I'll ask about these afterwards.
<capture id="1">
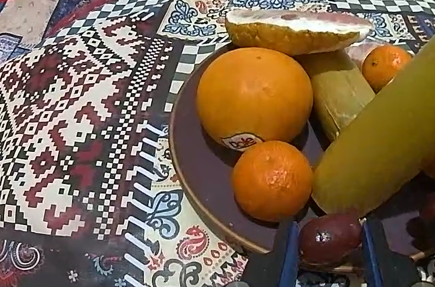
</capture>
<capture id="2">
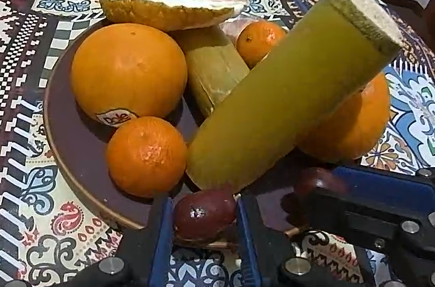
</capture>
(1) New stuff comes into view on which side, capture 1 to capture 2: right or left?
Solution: Right
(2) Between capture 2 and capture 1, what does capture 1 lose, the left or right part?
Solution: Right
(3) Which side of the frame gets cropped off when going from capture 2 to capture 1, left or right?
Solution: Right
